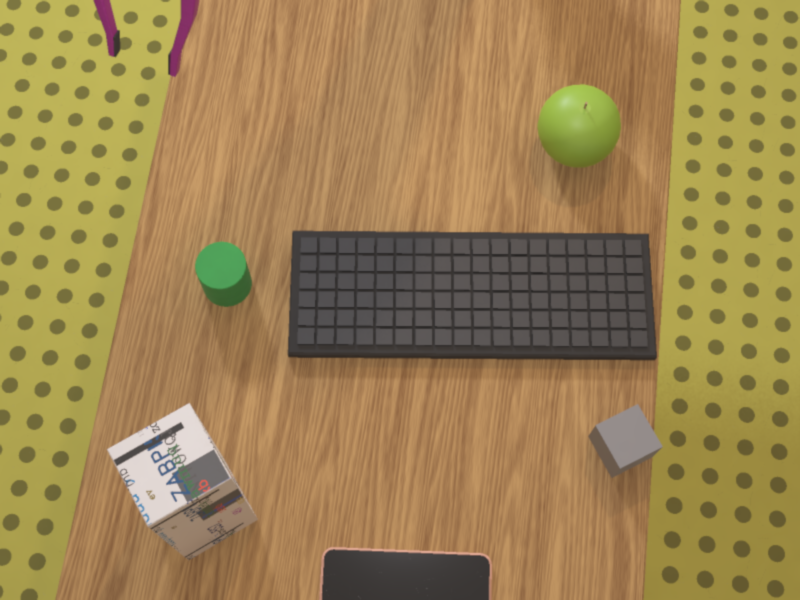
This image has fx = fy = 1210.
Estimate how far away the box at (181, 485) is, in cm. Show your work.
True size ≈ 7.4 cm
Opposite edges: (139, 509), (224, 461)
Size in pixels = √((224 - 139)² + (509 - 461)²) = 98 px
Distance from the camera = focal length · true size / size in pixels = 1210 · 7.4 / 98 = 91.4 cm
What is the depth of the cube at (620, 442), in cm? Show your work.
True size ≈ 5.4 cm
Opposite edges: (599, 454), (650, 426)
Size in pixels = √((650 - 599)² + (454 - 426)²) = 58 px
Distance from the camera = focal length · true size / size in pixels = 1210 · 5.4 / 58 = 112.7 cm
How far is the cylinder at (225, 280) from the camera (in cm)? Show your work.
True size ≈ 6.7 cm
Opposite edges: (213, 243), (234, 305)
Size in pixels = √((234 - 213)² + (305 - 243)²) = 65 px
Distance from the camera = focal length · true size / size in pixels = 1210 · 6.7 / 65 = 124.7 cm
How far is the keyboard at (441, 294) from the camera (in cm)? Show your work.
True size ≈ 35.6 cm
Opposite edges: (290, 294), (652, 296)
Size in pixels = √((652 - 290)² + (296 - 294)²) = 362 px
Distance from the camera = focal length · true size / size in pixels = 1210 · 35.6 / 362 = 119.0 cm
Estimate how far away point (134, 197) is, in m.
2.260
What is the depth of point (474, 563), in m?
1.111
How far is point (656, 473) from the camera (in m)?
2.093
